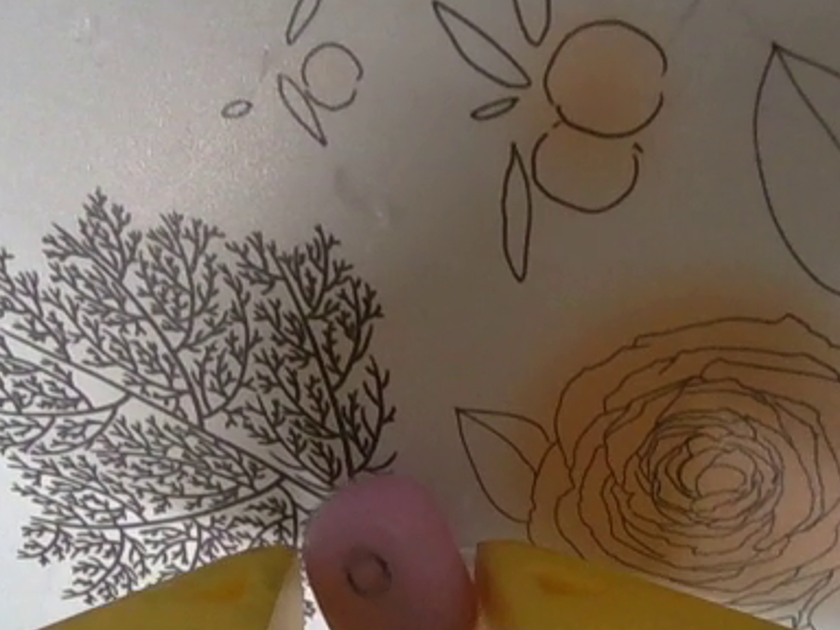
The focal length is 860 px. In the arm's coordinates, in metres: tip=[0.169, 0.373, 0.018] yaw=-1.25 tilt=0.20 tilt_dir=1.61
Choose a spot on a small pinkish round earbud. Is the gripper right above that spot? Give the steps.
Small pinkish round earbud: at (388, 576)
Spot straight below the gripper: (389, 582)
Offset right in the picture ≈ 0.001 m
Offset up in the picture ≈ 0.006 m
Picture right, in the arm's axes = (cos(yaw), sin(yaw)) = (cos(-1.25), sin(-1.25)) = (0.315, -0.949)
Picture up, in the arm's axes = (-sin(yaw), cos(yaw)) = (0.949, 0.315)
Move = offset right × picture right + offset up × picture up = 0.001 × (0.315, -0.949) + 0.006 × (0.949, 0.315) = (0.006, 0.001) m
Goal = tip + move = (0.169, 0.373) + (0.006, 0.001) = (0.175, 0.374) m
Distance to move = √(0.006² + 0.001²) = 0.006 m
Lined up (within 0.02 m)? 0.006 < 0.02, so yes
